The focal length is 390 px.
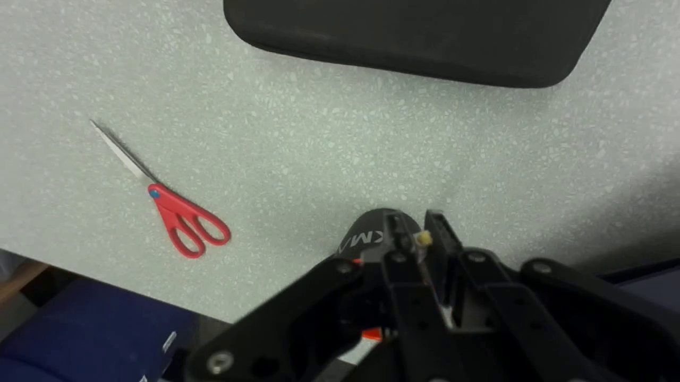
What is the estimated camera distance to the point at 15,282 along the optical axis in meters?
1.230

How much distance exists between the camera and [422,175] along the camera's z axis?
34.2 cm

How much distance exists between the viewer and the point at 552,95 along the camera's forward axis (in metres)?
0.289

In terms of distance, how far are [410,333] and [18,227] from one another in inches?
22.60

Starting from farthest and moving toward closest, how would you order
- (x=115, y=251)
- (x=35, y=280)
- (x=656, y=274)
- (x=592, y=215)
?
(x=35, y=280)
(x=115, y=251)
(x=592, y=215)
(x=656, y=274)

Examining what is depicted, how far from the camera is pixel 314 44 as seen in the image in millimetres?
250

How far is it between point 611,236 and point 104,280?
567 millimetres

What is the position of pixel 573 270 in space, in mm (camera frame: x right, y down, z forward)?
(69, 24, 117)

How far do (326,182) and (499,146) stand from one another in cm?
15.2

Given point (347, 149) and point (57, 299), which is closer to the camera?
point (347, 149)

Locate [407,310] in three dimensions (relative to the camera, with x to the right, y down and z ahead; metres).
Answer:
(0.016, 0.029, 0.094)

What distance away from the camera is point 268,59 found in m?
0.317

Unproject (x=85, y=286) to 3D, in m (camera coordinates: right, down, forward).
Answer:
(-0.918, 0.338, 1.395)

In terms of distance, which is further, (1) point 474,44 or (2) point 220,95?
(2) point 220,95

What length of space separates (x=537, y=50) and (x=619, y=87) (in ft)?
0.309

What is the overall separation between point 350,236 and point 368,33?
0.558 ft

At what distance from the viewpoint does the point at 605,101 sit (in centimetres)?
28.4

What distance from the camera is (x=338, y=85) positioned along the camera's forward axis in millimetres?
317

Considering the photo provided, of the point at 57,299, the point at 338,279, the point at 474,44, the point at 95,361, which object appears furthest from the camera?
the point at 57,299

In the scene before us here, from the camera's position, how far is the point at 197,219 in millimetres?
416

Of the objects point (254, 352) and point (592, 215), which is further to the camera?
point (592, 215)

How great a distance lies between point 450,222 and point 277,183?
0.167 m

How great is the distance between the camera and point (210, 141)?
367 mm
